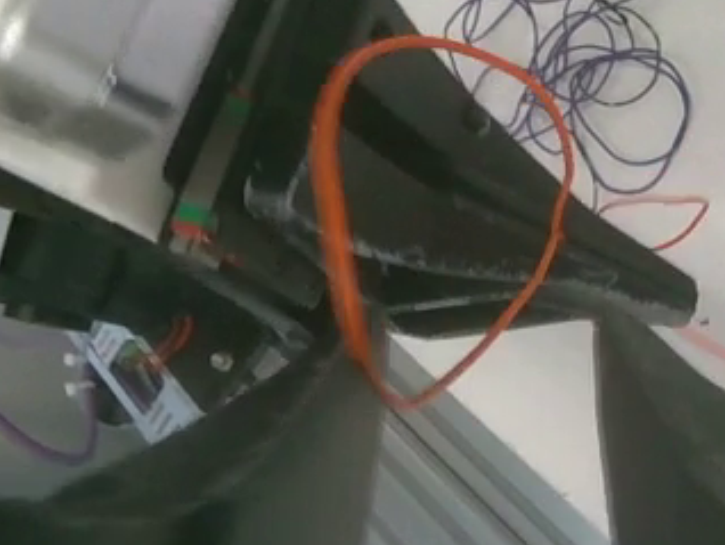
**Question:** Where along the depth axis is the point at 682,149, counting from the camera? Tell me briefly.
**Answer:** 45.3 cm.

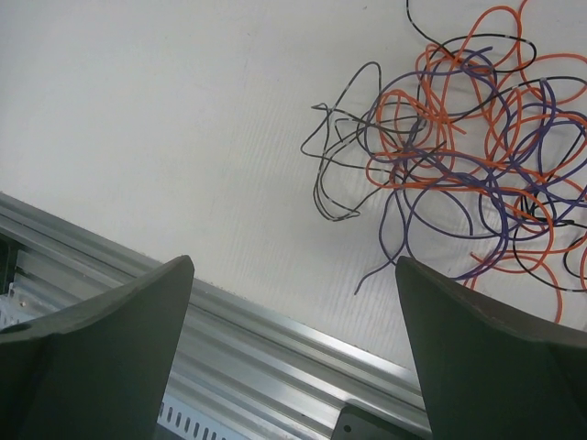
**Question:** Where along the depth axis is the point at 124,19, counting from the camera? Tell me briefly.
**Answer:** 35.6 cm.

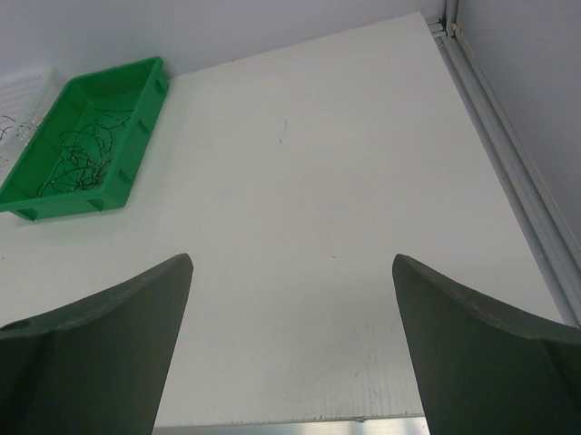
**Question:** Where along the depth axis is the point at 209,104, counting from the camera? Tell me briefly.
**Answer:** 71.5 cm.

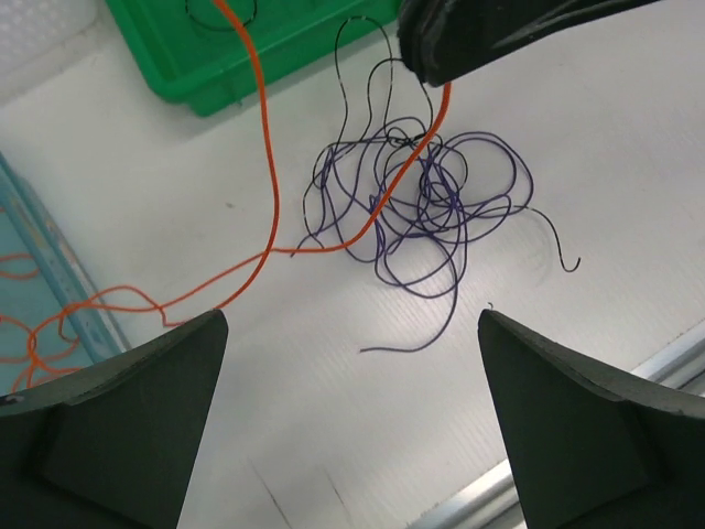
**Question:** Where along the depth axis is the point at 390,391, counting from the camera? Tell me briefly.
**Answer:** 31.6 cm.

